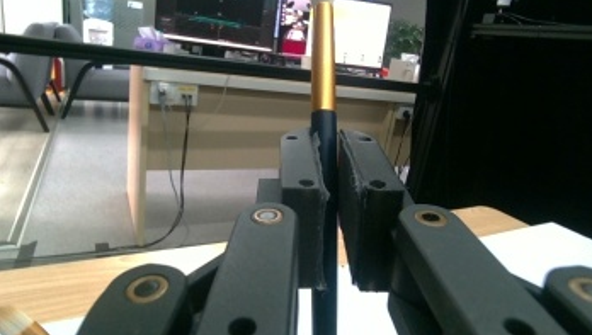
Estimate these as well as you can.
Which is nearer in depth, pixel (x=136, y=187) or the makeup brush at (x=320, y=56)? The makeup brush at (x=320, y=56) sits closer.
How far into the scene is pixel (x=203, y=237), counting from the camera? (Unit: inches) Roughly 65.6 in.
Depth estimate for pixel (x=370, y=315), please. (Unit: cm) Roughly 30.3 cm.
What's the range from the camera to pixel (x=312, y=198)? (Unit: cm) Maybe 8.1 cm.
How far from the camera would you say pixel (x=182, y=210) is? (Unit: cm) About 187.0 cm from the camera.
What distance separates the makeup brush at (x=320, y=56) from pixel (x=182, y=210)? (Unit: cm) approx 185.2 cm
